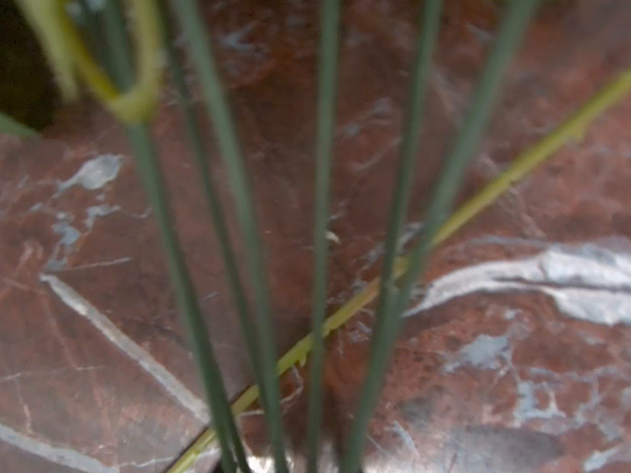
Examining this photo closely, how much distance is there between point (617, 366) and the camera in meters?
0.090

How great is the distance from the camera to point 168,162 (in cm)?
9.1

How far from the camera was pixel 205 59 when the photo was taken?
87 millimetres

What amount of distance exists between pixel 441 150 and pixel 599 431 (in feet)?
0.248

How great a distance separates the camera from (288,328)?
0.093 metres

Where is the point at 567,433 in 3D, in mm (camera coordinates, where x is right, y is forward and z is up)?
(62, 92, -46)

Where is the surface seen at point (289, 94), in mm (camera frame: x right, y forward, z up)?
(-6, 88, 31)

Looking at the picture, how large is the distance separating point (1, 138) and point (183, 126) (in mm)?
52

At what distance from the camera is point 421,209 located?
0.089 metres

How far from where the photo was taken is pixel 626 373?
0.090 metres

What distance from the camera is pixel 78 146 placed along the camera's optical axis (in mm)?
92

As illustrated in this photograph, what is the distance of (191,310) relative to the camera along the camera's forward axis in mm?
93

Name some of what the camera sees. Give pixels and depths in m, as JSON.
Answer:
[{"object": "thinner yellow-green stem", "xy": [515, 169], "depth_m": 0.087}]

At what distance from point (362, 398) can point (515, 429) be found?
39mm
